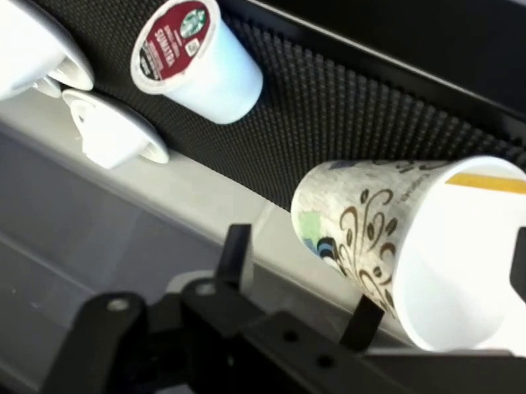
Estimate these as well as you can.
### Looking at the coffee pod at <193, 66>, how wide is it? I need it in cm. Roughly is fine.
5

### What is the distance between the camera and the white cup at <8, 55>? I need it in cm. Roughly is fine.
34

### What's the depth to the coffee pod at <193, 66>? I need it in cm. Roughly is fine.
20

